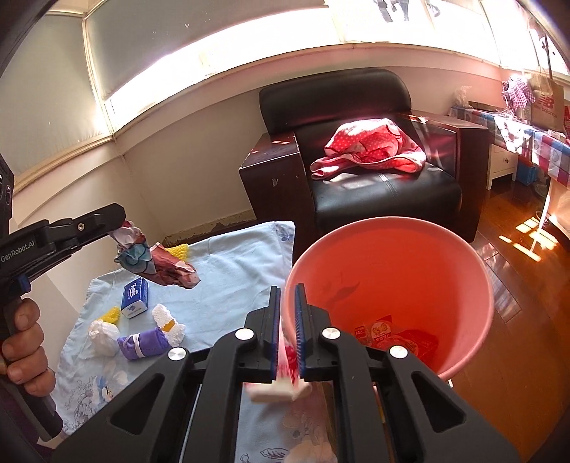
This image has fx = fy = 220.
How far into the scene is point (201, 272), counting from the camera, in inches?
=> Approximately 14.2 in.
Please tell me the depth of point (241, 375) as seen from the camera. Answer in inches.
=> 2.6 in.
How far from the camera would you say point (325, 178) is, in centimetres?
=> Somewhere near 80.8 cm.
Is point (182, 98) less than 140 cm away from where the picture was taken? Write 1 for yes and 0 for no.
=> 1
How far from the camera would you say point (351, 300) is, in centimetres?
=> Point (351, 300) sits about 33.9 cm away.
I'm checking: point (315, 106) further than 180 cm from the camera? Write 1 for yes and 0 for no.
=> 0
